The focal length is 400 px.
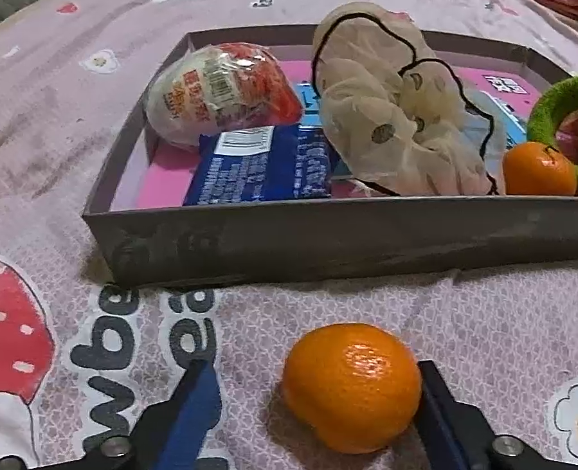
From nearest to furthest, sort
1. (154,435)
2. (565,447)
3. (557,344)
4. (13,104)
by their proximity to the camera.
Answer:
1. (154,435)
2. (565,447)
3. (557,344)
4. (13,104)

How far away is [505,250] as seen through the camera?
0.140 meters

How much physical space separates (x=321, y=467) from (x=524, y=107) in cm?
27.6

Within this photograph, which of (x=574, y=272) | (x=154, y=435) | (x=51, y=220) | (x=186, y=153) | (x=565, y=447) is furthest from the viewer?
(x=186, y=153)

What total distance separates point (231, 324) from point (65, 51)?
349 mm

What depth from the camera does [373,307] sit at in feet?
0.438

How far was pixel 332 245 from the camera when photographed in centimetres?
13.3

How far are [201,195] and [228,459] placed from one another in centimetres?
8.6

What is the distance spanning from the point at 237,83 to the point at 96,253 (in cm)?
9.7

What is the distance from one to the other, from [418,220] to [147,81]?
0.235 m

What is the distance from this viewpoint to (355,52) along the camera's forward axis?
6.12 inches

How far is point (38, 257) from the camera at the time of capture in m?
0.145

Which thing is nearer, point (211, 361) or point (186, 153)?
point (211, 361)

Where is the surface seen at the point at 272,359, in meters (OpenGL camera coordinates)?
(-0.005, -0.039, -0.122)

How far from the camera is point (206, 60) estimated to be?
0.173 m

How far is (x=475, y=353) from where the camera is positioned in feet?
0.398

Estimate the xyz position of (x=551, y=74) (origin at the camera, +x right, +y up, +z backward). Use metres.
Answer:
(0.220, 0.143, -0.265)

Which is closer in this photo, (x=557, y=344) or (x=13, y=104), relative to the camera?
(x=557, y=344)

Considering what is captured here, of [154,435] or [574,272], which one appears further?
[574,272]

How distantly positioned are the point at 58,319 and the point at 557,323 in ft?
0.613

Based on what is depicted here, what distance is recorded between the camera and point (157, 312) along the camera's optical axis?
13.0cm

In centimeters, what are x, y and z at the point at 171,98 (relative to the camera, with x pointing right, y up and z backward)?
(-5.6, 6.5, -17.4)

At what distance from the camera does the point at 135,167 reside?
0.172 meters
